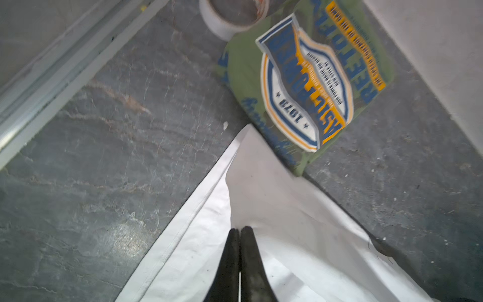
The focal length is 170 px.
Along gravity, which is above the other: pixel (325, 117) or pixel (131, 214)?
It's pixel (325, 117).

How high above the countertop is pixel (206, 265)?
It's 0.0 inches up.

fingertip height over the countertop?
The tips are 5.2 inches up.

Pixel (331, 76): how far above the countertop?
Its height is 1.6 inches.

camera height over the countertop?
The camera is at 8.9 inches.

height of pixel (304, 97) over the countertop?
Its height is 1.4 inches.

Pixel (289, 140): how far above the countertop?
Its height is 1.6 inches.

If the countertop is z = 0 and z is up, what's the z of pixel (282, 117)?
It's 1.6 inches up.

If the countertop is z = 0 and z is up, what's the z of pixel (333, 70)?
Its height is 1.6 inches.

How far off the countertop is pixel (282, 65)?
It's 1.6 inches up.

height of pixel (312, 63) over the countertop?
It's 1.5 inches up.

